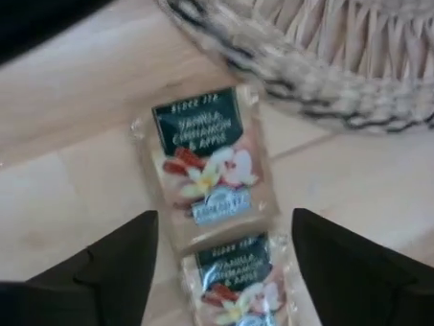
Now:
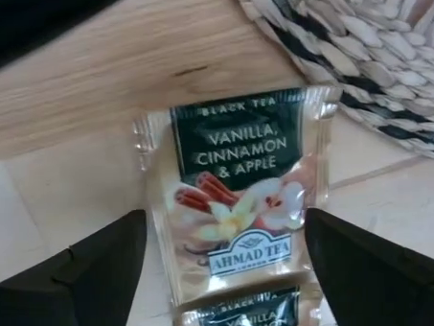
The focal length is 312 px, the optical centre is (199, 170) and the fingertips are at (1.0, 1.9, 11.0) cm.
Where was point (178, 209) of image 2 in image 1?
[166, 176]
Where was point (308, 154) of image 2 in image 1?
[247, 131]
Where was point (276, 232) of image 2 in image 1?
[236, 187]
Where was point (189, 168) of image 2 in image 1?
[169, 146]
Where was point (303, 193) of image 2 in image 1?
[250, 158]
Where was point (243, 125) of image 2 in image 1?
[201, 113]
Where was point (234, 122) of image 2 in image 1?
[194, 112]
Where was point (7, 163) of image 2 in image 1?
[59, 152]
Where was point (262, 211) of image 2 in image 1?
[224, 172]
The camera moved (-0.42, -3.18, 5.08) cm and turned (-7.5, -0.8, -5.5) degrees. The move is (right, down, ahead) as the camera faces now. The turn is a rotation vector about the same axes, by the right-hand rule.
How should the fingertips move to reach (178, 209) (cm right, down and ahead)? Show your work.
Same point in image 1: (166, 176)
Lens distortion: small
With the camera's turn undone = (166, 176) rotated by (7.5, 0.8, 5.5) degrees = (172, 132)
Parallax in y = 132 - 209 = -77 px
Pixels from centre = 132 - 170 = -38 px
Depth = (focal length * move down - pixels from centre * move ahead) / parallax = (312 * (-3.18) - (-38) * 5.08) / (-77) = (-992.16 - (-193.04)) / (-77) = -799.12 / (-77) = 10.4 cm
Right of the camera = (x - centre x) * depth / focal length = (178 - 199) * 10.4 / 312 = -0.7 cm
Down from the camera = (y - centre y) * depth / focal length = (209 - 170) * 10.4 / 312 = 1.3 cm
Offset = (right, down, depth) - fingertips = (-0.7, 1.3, 10.4) - (1.0, 1.9, 11.0) = (-1.7, -0.6, -0.6) cm
Between the fingers? yes
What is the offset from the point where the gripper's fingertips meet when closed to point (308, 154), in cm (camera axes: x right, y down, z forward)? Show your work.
Same point in image 1: (247, 131)
Lens distortion: small
With the camera's turn undone = (247, 131) rotated by (7.5, 0.8, 5.5) degrees = (258, 94)
Parallax in y = 94 - 154 = -60 px
Pixels from centre = 94 - 170 = -76 px
Depth = (focal length * move down - pixels from centre * move ahead) / parallax = (312 * (-3.18) - (-76) * 5.08) / (-60) = (-992.16 - (-386.08)) / (-60) = -606.08 / (-60) = 10.1 cm
Right of the camera = (x - centre x) * depth / focal length = (308 - 199) * 10.1 / 312 = 3.5 cm
Down from the camera = (y - centre y) * depth / focal length = (154 - 170) * 10.1 / 312 = -0.5 cm
Offset = (right, down, depth) - fingertips = (3.5, -0.5, 10.1) - (1.0, 1.9, 11.0) = (2.5, -2.4, -0.9) cm
Between the fingers? no
